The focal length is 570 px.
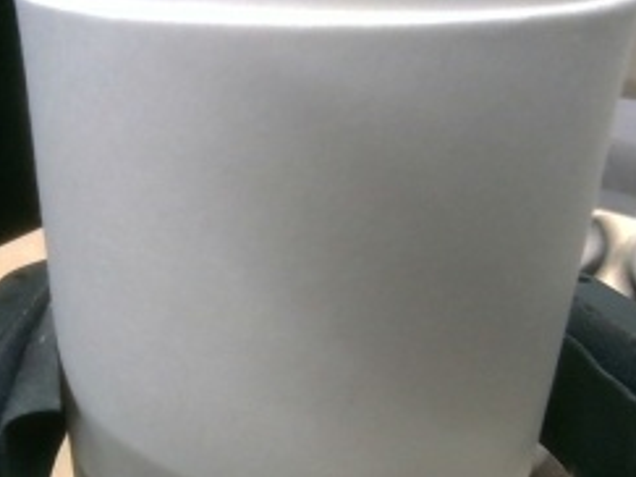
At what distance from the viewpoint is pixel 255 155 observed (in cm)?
4.5

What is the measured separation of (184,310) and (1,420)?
0.104 feet

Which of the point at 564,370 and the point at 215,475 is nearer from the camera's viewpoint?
the point at 215,475

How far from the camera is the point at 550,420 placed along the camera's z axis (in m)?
0.089

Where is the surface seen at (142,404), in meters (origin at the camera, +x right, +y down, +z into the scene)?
(-0.019, 0.018, 0.058)

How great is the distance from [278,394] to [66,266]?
0.087 feet

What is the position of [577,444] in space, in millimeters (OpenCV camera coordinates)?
(36, 29, 84)

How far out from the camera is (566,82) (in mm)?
49

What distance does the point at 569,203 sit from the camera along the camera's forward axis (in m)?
0.057

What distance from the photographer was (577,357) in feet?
0.274

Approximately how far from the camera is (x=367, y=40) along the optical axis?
4.2cm

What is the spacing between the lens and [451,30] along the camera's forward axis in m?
0.043

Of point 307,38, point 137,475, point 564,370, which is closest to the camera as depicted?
point 307,38

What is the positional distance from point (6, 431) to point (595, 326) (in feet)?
0.256

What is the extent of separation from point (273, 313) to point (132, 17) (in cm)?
2.7

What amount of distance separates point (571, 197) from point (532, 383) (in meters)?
0.022

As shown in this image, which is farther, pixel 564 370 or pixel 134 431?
pixel 564 370

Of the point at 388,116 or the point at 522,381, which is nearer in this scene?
the point at 388,116

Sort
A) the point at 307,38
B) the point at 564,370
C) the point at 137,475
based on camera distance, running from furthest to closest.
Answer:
the point at 564,370 → the point at 137,475 → the point at 307,38

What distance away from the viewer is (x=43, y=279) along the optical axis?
83mm

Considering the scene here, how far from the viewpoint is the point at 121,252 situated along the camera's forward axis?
0.052 meters

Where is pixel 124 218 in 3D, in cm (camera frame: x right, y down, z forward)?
(-1.8, -0.2, 5.0)

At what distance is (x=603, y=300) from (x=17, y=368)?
0.270ft
